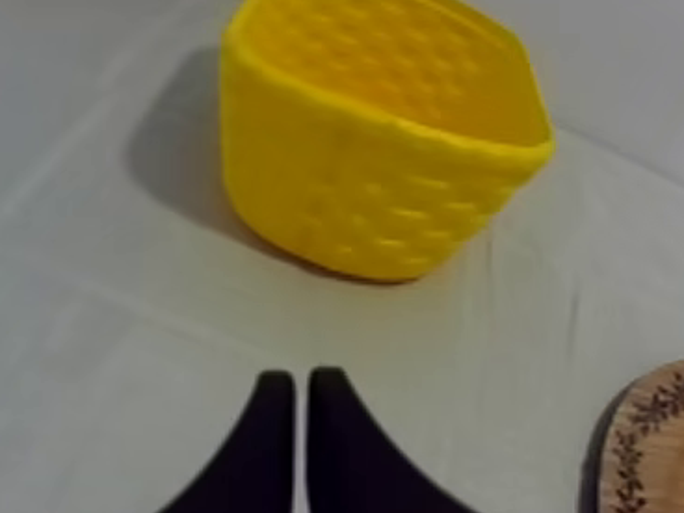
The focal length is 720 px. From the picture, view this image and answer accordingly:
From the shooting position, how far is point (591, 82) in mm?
676

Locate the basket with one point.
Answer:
(383,110)

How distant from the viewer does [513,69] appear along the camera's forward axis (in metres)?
0.48

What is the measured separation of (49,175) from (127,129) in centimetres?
7.9

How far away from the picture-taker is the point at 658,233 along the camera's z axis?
24.45 inches

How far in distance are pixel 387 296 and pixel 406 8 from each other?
22.5 cm

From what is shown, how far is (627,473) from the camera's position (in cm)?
36.7

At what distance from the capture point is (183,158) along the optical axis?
0.48 meters

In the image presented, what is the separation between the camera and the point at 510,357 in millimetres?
432

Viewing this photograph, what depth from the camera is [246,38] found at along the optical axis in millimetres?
391

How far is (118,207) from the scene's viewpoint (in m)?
0.42

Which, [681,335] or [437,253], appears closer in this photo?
[437,253]

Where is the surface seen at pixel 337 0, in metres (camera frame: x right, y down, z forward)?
(-0.002, -0.190, 0.511)

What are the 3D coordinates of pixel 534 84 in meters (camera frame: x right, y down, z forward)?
(0.124, -0.110, 0.441)

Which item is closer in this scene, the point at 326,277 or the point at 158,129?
the point at 326,277

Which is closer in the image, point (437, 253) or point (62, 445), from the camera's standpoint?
point (62, 445)

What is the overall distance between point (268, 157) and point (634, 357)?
0.28 m

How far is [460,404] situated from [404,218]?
0.350 ft
